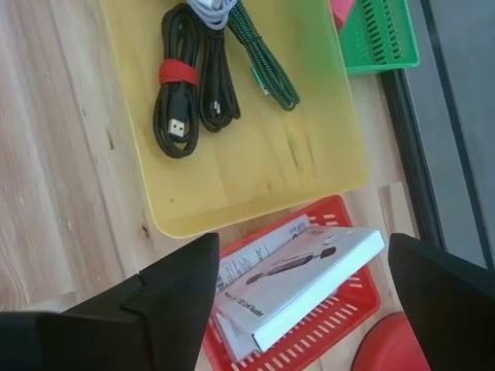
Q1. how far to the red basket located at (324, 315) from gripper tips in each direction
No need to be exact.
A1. Right: 4 centimetres, then down: 16 centimetres, then forward: 15 centimetres.

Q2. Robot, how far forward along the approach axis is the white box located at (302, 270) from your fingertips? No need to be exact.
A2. About 11 centimetres.

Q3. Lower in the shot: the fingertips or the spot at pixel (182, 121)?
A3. The fingertips.

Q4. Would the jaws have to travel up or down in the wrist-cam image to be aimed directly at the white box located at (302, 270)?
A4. Down.

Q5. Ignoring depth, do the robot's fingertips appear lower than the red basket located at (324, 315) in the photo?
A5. No.

